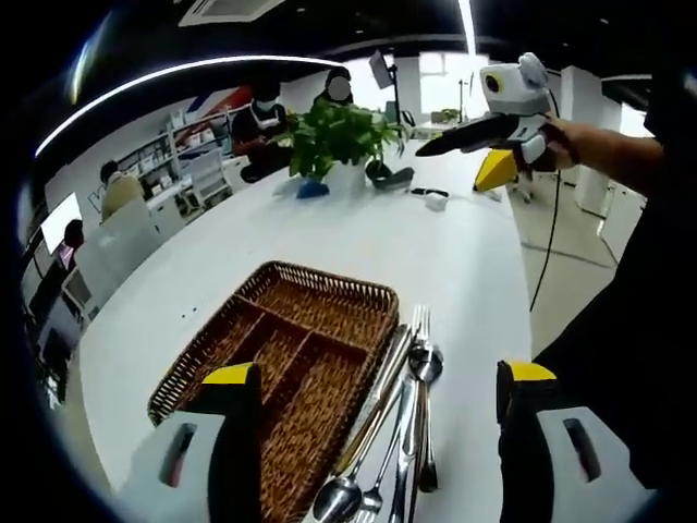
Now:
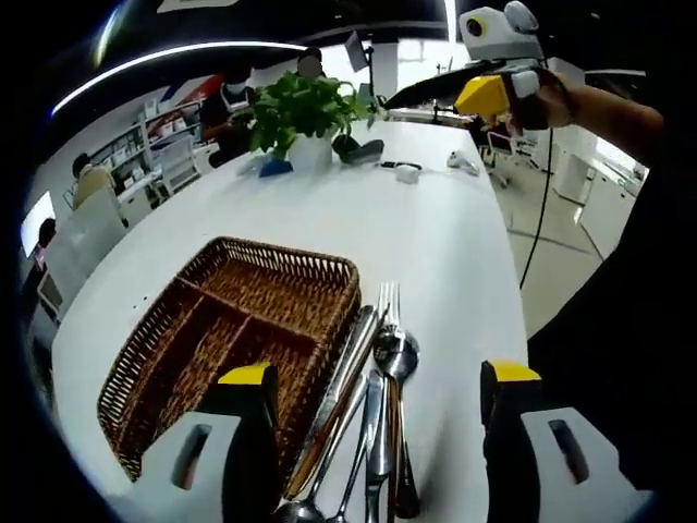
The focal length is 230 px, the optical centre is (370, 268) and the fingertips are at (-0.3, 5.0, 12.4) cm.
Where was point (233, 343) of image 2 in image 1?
[297, 353]
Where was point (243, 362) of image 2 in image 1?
[303, 368]
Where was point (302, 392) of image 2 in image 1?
[357, 390]
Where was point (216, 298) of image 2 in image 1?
[277, 315]
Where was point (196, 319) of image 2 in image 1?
[257, 332]
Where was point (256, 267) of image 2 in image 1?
[306, 288]
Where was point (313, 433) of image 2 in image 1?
[359, 422]
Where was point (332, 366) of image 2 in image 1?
[376, 371]
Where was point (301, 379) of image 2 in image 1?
[354, 380]
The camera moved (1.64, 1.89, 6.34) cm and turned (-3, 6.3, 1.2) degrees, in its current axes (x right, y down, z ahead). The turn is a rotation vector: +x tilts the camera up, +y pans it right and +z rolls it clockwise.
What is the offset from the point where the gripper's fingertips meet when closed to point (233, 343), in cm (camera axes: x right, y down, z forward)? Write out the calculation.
Same point in image 1: (297, 353)
Lens distortion: too large to triangulate
Estimated depth ≈ 17.9 cm
Right of the camera ≈ -12.8 cm
Down from the camera ≈ 7.0 cm
Offset = (right, down, depth) - fingertips = (-12.8, 7.0, 17.9) - (-0.3, 5.0, 12.4) = (-12.5, 2.0, 5.5) cm
Between the fingers? no
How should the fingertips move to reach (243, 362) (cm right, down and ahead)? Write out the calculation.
Same point in image 1: (303, 368)
Lens distortion: too large to triangulate
Estimated depth ≈ 19.2 cm
Right of the camera ≈ -12.8 cm
Down from the camera ≈ 9.4 cm
Offset = (right, down, depth) - fingertips = (-12.8, 9.4, 19.2) - (-0.3, 5.0, 12.4) = (-12.5, 4.4, 6.8) cm
Between the fingers? no
